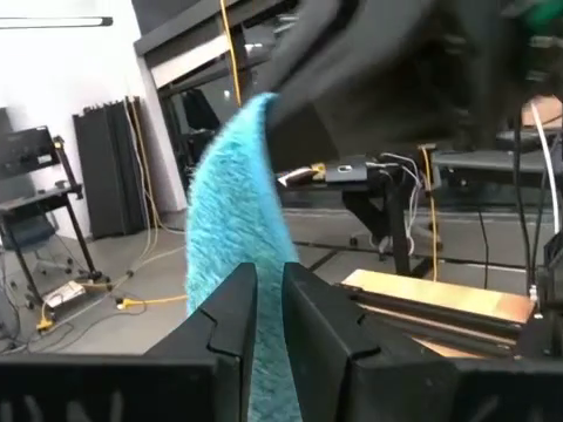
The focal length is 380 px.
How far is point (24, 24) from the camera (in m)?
3.52
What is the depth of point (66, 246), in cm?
380.7
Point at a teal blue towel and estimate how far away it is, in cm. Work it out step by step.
Position in the image: (237, 229)
Edges: (187, 259), (296, 257)
Apparent size = sqrt((296 - 187)**2 + (259 - 257)**2) = 109 px
Physical size ~ 3.3 cm
Distance = focal length * physical size / apparent size = 380 * 3.3 / 109 = 11.5 cm
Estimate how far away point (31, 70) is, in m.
3.71
